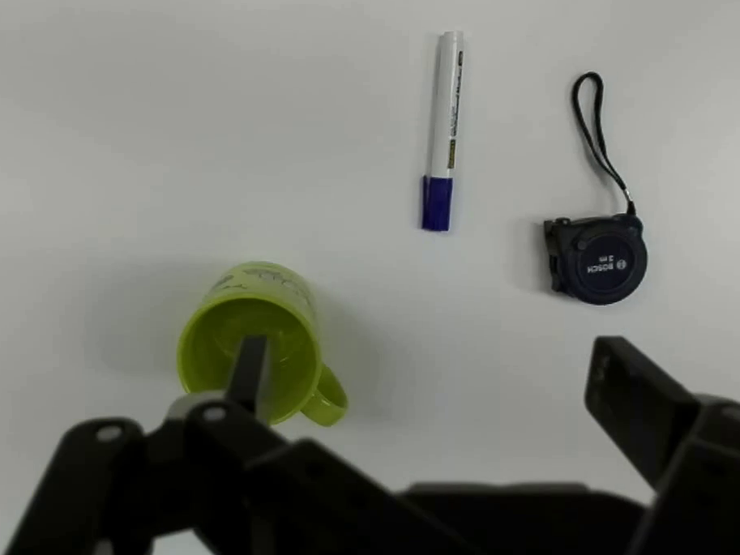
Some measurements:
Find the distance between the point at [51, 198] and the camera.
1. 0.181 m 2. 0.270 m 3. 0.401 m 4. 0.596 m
3. 0.401 m
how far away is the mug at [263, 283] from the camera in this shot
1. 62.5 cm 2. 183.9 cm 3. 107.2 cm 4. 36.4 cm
4. 36.4 cm
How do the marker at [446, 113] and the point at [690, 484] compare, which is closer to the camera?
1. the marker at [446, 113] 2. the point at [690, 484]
2. the point at [690, 484]
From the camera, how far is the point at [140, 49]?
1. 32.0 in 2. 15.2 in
2. 15.2 in
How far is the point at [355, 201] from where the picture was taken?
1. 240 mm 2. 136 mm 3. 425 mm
3. 425 mm
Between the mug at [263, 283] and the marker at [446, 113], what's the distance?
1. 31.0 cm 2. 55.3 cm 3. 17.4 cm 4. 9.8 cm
3. 17.4 cm
